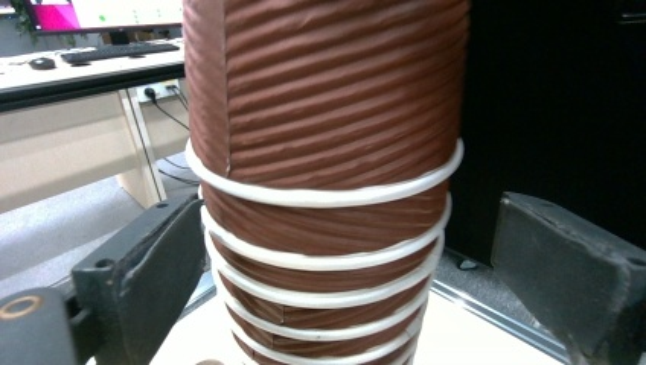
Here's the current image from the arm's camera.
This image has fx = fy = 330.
Query: Distance of the spot at x=55, y=219 from the lens?
Result: 158.1cm.
Query: Estimate how far from the lens the spot at x=275, y=289 is.
Result: 7.7cm.
Query: The spot at x=157, y=247 and the spot at x=529, y=38: which is further from the camera?
Result: The spot at x=529, y=38.
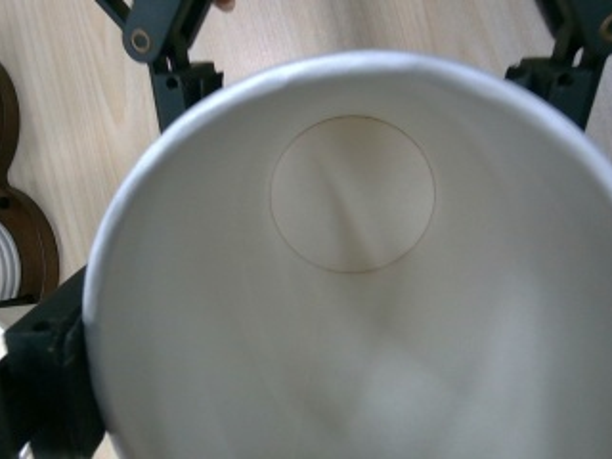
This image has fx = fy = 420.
Query: Distance of the spot at x=46, y=186 from the lens?
Result: 26.5cm.
Query: Estimate how far from the lens the spot at x=502, y=41 is.
Result: 19.3cm.
Query: The spot at x=580, y=148 and the spot at x=65, y=69: which is further from the camera?
Result: The spot at x=65, y=69.
